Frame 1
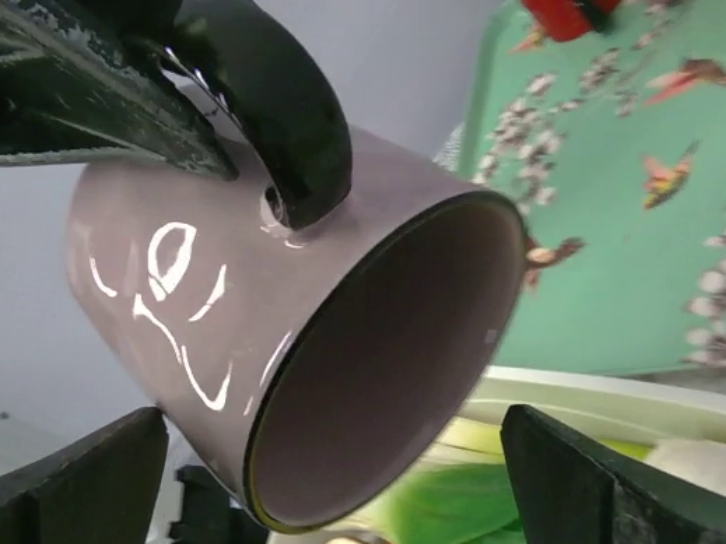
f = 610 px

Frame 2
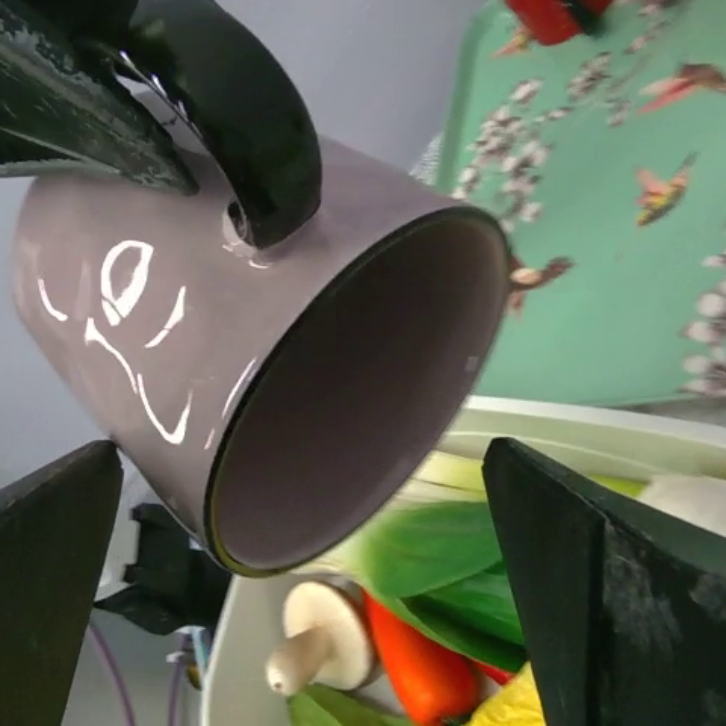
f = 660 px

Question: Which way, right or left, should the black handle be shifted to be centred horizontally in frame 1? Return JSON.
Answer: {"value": "right"}

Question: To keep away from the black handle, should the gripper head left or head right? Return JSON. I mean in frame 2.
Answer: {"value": "right"}

